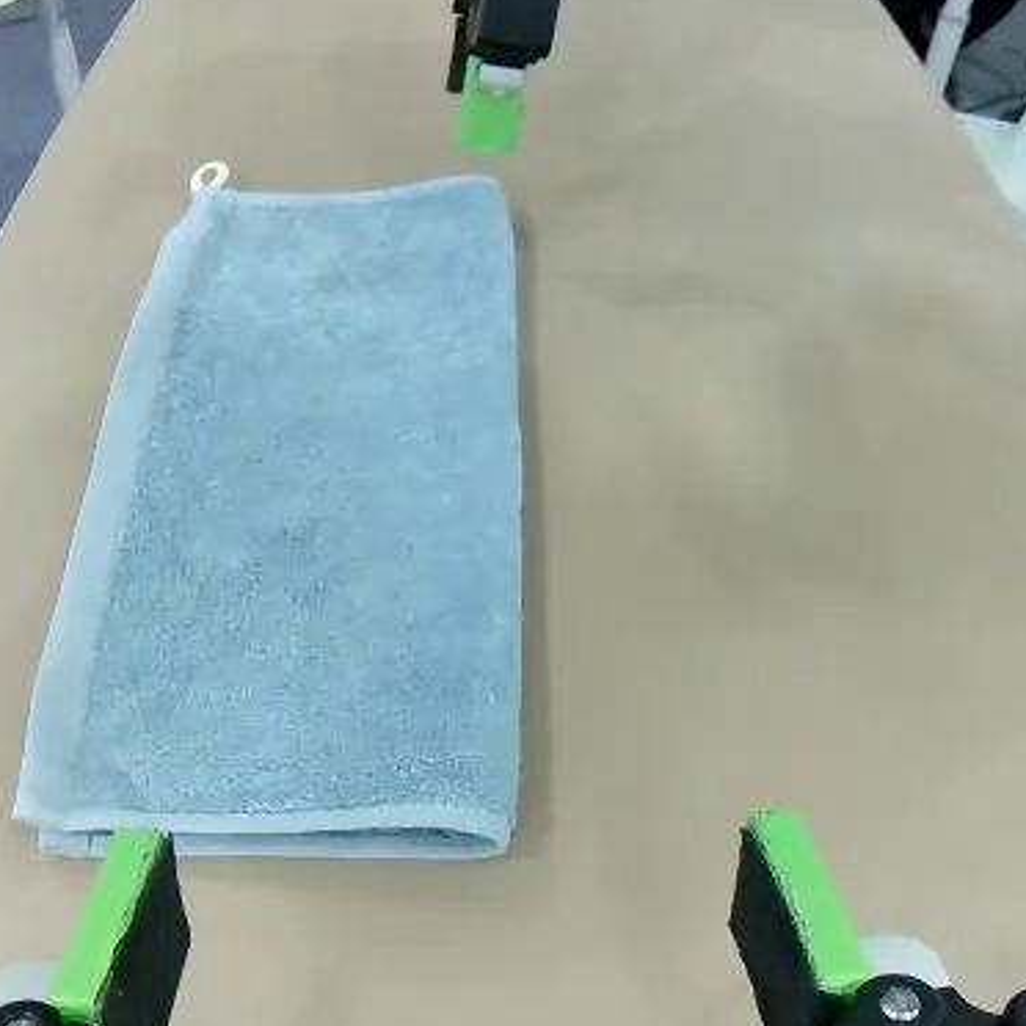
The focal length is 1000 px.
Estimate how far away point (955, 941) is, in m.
0.302
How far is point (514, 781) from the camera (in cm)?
33.1
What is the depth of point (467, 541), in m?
0.385
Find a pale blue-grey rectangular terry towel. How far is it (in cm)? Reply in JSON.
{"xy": [279, 671], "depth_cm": 35.8}
